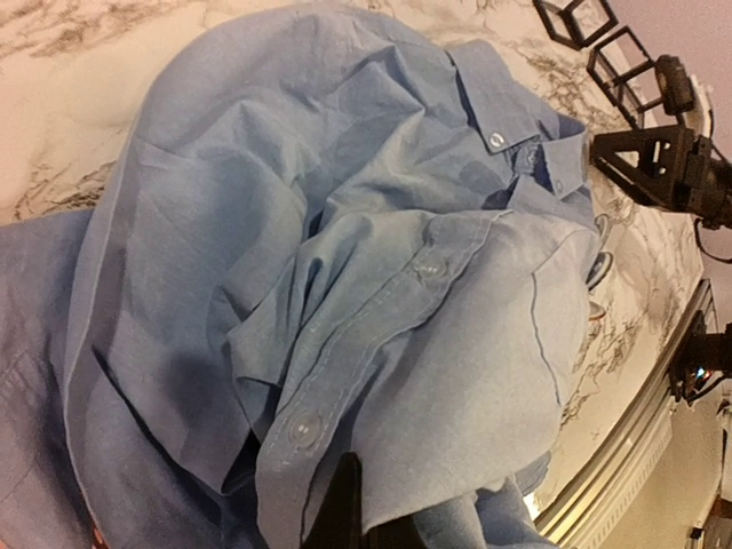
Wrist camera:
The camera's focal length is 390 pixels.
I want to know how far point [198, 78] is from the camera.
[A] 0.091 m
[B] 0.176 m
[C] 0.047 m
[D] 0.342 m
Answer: B
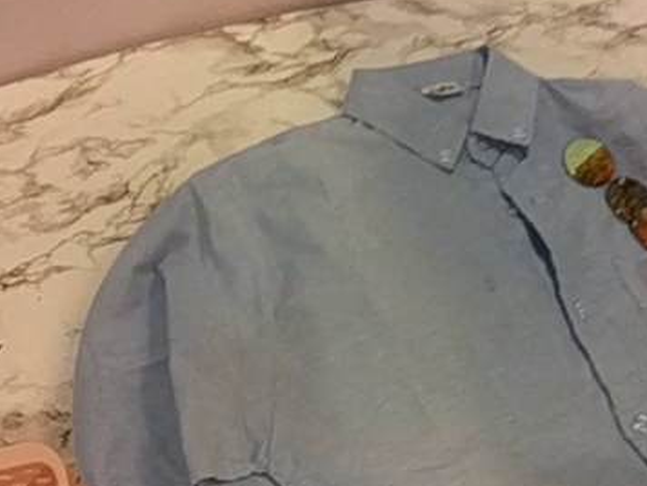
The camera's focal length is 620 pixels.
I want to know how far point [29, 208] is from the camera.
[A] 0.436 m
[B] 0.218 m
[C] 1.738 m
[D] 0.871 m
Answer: A
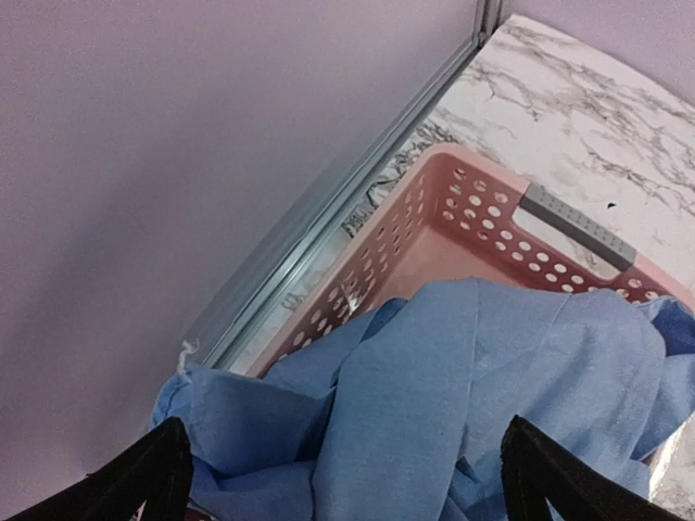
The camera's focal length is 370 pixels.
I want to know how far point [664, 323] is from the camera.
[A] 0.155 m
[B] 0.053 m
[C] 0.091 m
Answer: A
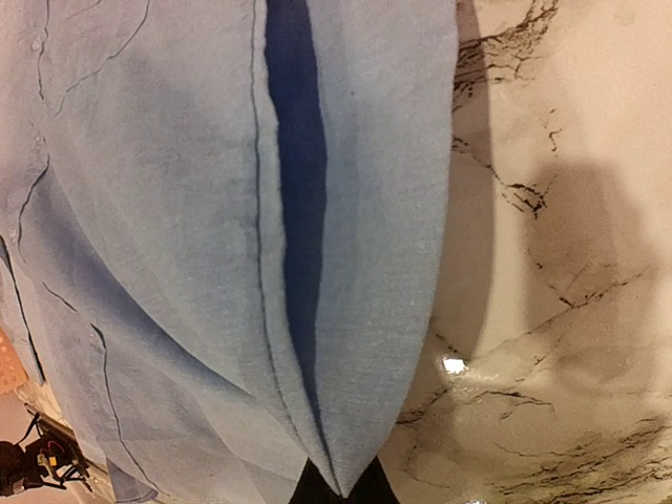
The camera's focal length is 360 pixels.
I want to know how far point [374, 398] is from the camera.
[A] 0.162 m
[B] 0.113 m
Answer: B
